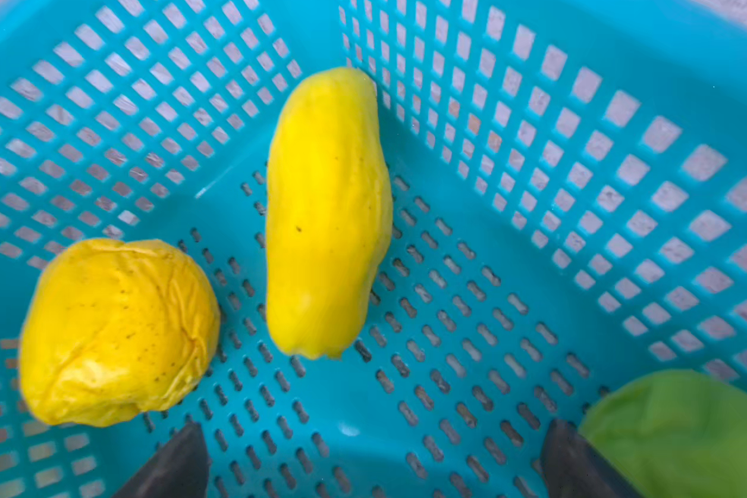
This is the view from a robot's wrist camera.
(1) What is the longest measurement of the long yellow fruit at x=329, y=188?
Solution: About 11.2 centimeters.
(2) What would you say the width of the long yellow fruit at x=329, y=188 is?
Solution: About 4.9 centimeters.
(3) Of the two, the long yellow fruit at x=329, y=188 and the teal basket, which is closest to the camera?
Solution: The teal basket.
